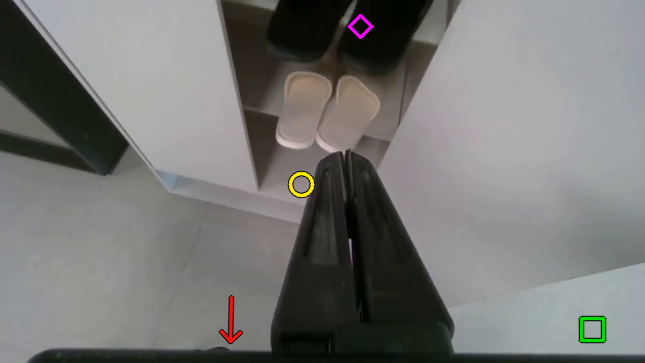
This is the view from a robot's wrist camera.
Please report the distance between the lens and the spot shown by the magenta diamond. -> about 41.4 centimeters
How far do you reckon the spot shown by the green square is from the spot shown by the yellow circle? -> about 85.9 centimeters
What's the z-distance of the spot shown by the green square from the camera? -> about 85.6 centimeters
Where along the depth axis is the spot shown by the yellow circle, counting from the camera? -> about 78.5 centimeters
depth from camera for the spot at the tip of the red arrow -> about 79.5 centimeters
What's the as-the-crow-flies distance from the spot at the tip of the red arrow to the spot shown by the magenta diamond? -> about 75.0 centimeters
